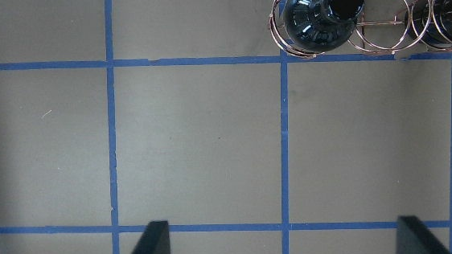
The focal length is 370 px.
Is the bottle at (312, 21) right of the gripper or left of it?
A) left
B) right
B
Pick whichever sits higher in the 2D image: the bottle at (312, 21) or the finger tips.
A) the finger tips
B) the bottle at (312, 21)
B
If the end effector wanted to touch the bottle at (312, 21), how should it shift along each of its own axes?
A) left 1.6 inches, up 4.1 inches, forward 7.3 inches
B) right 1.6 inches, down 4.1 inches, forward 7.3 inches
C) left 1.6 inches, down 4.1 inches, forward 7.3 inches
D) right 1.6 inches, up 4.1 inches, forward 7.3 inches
D
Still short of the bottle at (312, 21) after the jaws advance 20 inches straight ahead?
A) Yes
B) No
B
